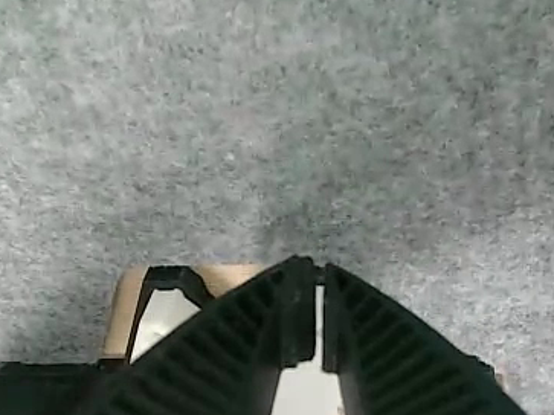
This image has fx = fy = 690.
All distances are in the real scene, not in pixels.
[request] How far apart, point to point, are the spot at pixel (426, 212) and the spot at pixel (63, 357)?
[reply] 16.4 cm.
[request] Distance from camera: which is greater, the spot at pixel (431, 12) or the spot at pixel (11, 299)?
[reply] The spot at pixel (11, 299).
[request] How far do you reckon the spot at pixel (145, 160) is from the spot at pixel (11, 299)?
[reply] 9.5 cm.
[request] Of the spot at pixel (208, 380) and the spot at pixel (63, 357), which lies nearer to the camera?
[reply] The spot at pixel (208, 380).
